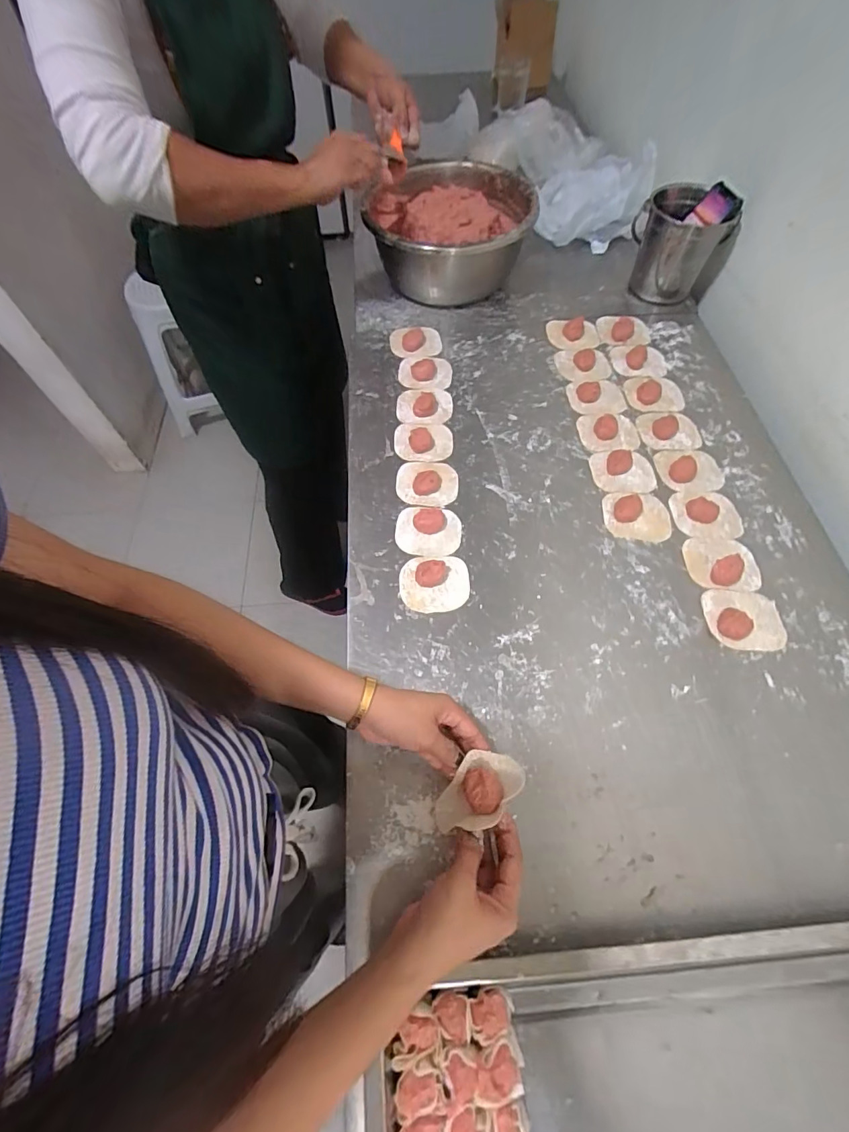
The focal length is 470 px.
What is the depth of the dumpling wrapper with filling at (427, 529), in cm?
60.5
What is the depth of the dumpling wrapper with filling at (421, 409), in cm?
71.5
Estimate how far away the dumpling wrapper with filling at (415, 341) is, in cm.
78.5
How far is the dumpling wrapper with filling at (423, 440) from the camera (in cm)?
68.1
